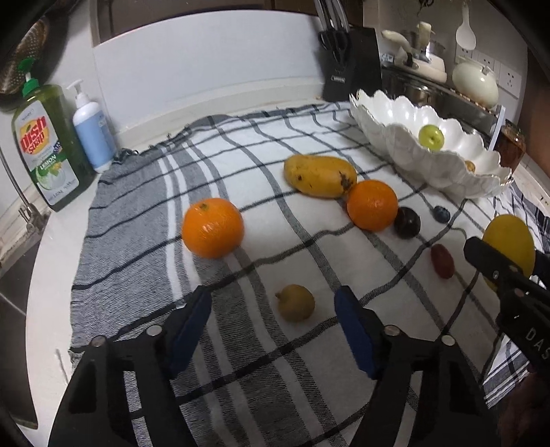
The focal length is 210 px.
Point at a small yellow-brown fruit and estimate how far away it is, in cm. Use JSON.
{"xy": [295, 302], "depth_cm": 11.8}
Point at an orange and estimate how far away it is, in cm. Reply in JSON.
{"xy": [212, 227], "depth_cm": 13.9}
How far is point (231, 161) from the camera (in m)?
0.25
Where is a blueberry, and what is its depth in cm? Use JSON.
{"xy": [442, 213], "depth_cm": 16.8}
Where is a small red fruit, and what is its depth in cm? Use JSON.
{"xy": [442, 260], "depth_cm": 13.0}
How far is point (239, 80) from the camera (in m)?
0.37
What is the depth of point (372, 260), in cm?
15.1
